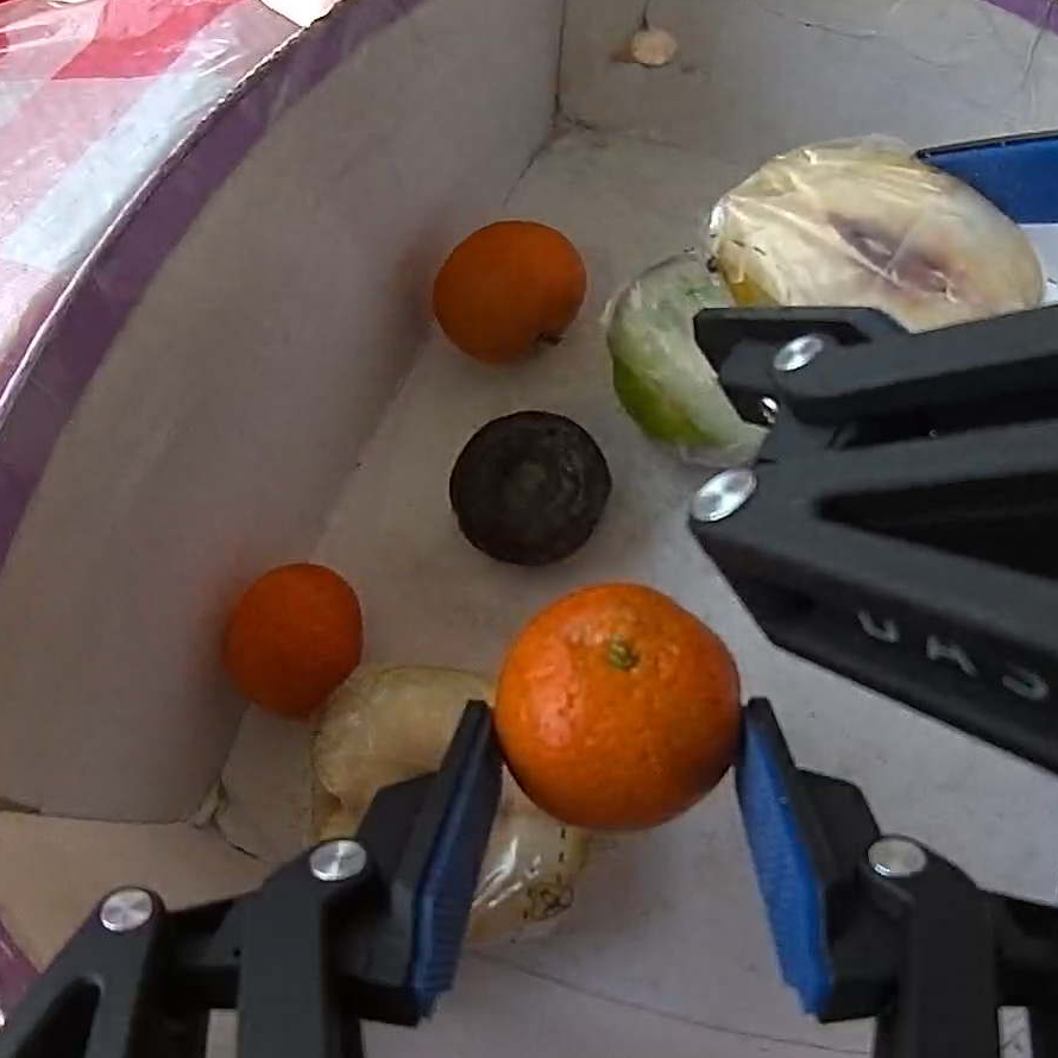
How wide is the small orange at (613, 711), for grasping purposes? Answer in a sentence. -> To fit around the small orange at (613, 711), the fingers should spread 3.7 cm.
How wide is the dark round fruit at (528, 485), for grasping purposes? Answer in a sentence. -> To fit around the dark round fruit at (528, 485), the fingers should spread 3.9 cm.
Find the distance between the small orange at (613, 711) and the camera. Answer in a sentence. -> In this image, the depth of the small orange at (613, 711) is roughly 10.2 cm.
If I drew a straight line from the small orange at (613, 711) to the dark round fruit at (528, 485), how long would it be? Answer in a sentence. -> Measured in 3D, the distance from the small orange at (613, 711) to the dark round fruit at (528, 485) is 8.9 cm.
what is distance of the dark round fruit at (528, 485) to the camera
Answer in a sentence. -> The camera is separated from the dark round fruit at (528, 485) by 17.9 cm.
